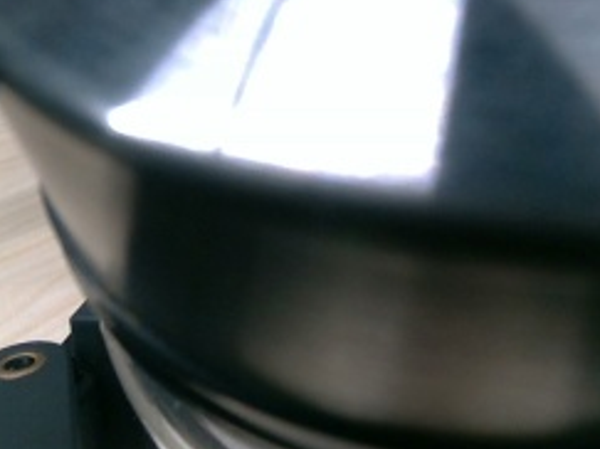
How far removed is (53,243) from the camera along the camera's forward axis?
30.2 cm

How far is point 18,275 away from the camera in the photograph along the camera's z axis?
0.939 feet

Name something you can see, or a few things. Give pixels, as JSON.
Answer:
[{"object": "shiny metal lid", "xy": [388, 168]}]

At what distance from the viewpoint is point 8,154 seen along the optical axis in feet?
1.211

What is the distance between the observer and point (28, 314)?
0.268m

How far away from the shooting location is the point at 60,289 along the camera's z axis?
0.278m
